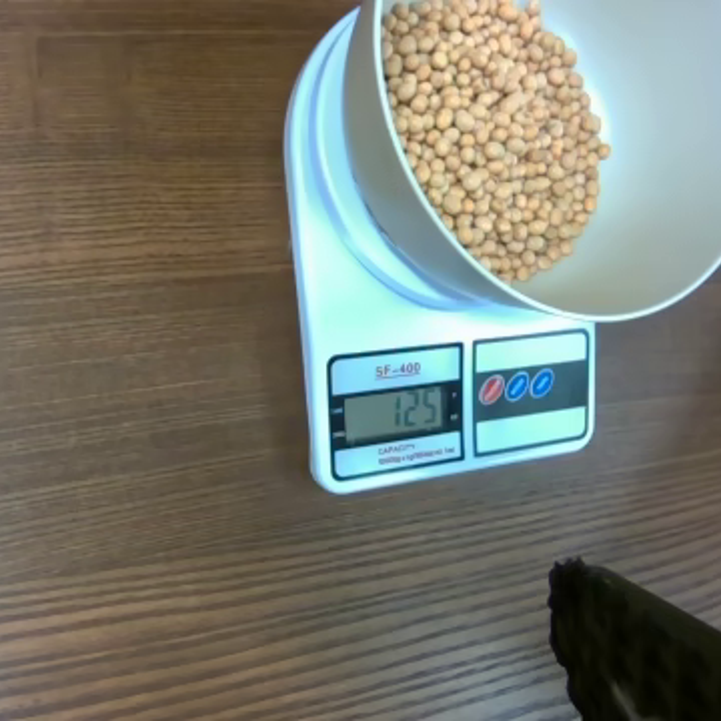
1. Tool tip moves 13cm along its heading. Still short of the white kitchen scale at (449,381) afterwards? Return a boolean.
True
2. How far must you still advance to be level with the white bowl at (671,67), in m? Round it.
0.22m.
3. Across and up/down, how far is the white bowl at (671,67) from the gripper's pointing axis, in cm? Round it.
17cm right / 6cm up.
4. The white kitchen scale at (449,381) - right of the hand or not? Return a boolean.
True
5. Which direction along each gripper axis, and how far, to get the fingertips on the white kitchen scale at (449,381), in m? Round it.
0.08m right / 0.07m down / 0.19m forward.
